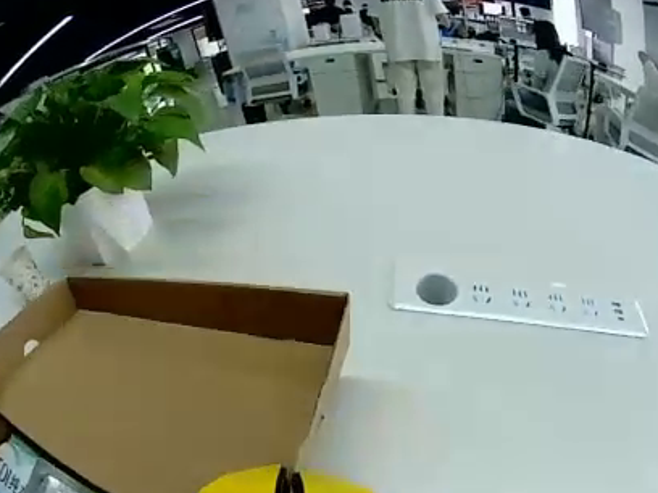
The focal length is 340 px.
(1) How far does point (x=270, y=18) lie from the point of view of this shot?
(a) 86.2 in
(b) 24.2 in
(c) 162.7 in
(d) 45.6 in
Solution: (c)
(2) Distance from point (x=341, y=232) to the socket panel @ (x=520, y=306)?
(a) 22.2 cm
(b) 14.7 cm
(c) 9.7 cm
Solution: (a)
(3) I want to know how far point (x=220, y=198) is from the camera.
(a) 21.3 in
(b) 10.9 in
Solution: (a)
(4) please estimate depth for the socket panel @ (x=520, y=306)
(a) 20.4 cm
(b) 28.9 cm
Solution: (b)
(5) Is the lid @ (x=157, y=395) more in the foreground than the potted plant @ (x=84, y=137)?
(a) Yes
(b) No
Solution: (a)
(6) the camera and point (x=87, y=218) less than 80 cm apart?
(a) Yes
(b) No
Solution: (a)
